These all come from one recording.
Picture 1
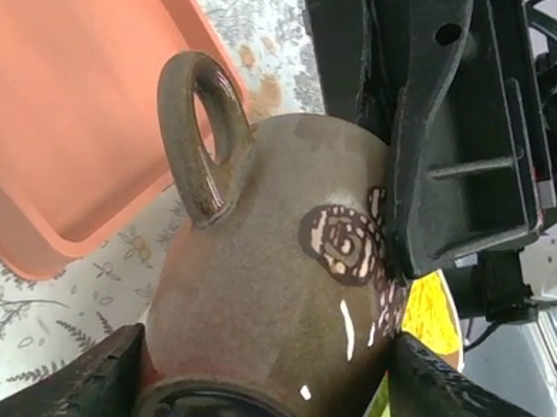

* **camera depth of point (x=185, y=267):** 0.13m
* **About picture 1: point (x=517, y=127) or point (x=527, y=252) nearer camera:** point (x=517, y=127)
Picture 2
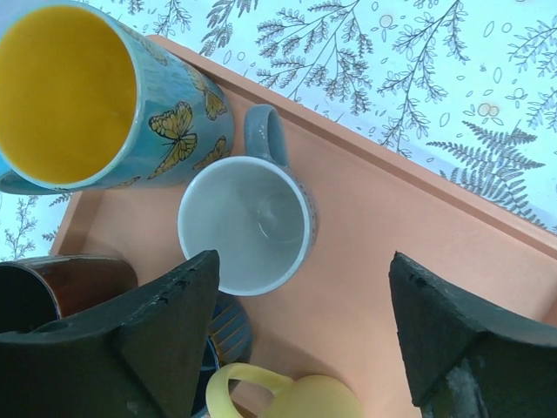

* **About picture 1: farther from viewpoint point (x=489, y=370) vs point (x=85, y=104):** point (x=489, y=370)
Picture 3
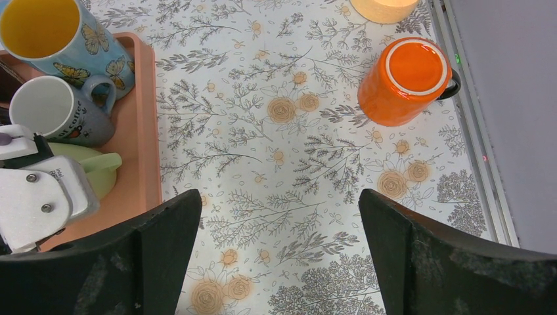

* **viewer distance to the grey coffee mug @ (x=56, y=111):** 0.31m
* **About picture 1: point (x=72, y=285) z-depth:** 0.35m
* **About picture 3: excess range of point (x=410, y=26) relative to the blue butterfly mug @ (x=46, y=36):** 0.11m
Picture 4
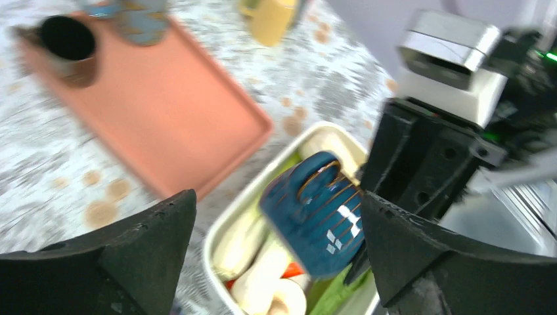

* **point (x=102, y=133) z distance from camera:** 0.39m
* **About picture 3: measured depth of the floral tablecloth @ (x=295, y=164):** 0.39m
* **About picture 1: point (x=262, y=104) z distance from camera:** 0.56m
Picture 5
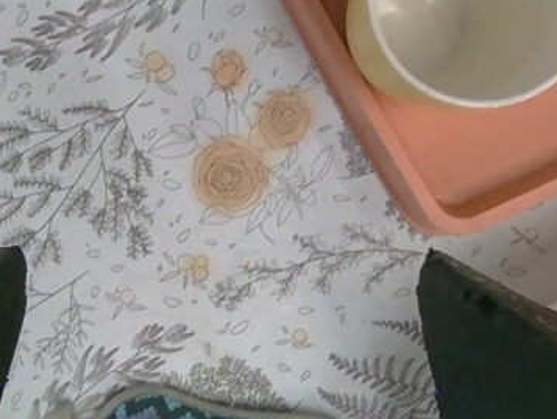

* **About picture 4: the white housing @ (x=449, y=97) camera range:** 0.17m
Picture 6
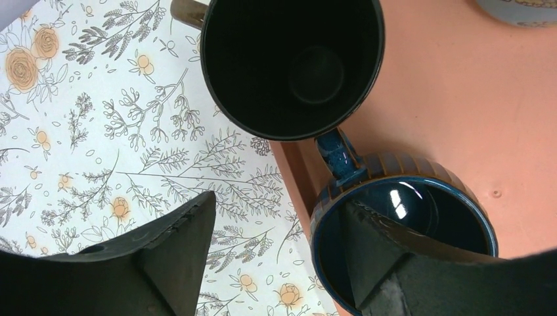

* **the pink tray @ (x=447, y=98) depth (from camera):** 0.17m
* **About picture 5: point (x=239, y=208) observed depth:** 0.36m
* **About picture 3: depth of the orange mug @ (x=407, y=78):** 0.32m
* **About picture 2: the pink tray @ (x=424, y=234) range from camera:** 0.25m
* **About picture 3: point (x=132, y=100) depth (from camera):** 0.39m
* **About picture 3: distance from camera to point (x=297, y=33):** 0.42m
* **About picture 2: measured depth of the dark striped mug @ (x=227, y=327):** 0.24m
